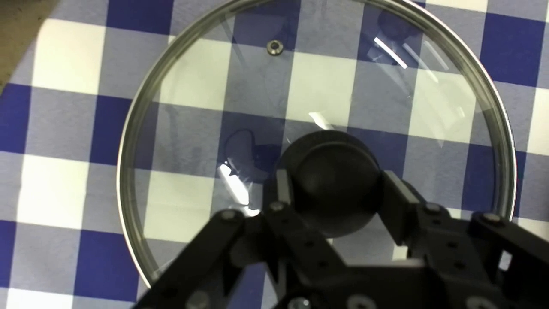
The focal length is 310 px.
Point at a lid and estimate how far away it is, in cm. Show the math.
Position in the image: (285, 69)
Opposite edges: (119, 156), (493, 86)
Size in the image = √((493 − 119)² + (156 − 86)²) = 380 px
Actual size ≈ 23.8 cm
Distance from the camera = focal length × actual size ÷ size in the image = 310 × 23.8 ÷ 380 = 19.4 cm
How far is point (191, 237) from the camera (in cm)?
20.5
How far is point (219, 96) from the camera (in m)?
0.202
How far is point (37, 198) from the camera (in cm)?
20.4
